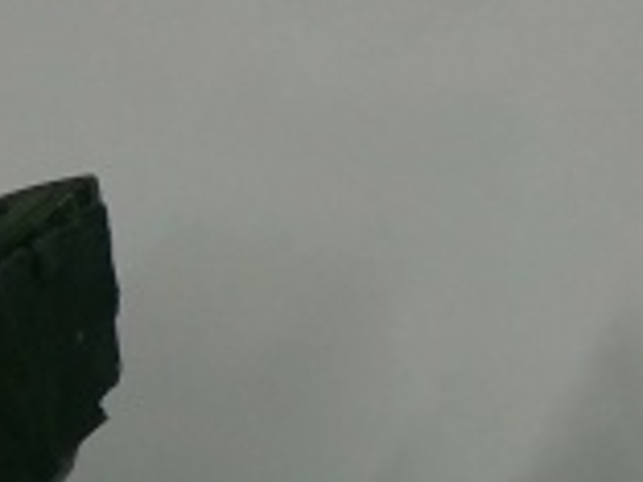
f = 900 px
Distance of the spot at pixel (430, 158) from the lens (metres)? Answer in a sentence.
The depth is 0.190 m.

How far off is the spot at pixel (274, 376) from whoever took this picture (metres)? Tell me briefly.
Approximately 0.160 m.

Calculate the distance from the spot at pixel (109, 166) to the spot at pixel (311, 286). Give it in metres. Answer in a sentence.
That's roughly 0.049 m.

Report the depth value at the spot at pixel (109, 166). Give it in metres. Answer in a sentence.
It's about 0.186 m away.

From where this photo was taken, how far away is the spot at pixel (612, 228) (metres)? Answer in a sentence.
It's about 0.181 m away.

